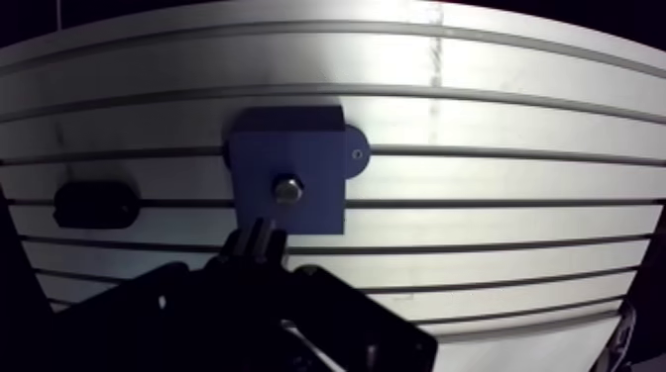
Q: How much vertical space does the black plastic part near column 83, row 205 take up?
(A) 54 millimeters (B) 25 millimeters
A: (B) 25 millimeters
